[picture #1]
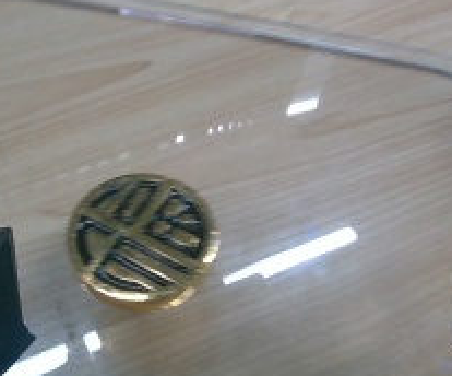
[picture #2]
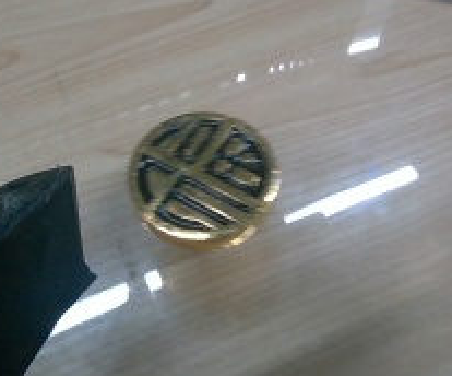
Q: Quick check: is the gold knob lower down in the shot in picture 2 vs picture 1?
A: no
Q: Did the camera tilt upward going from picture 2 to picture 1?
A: yes
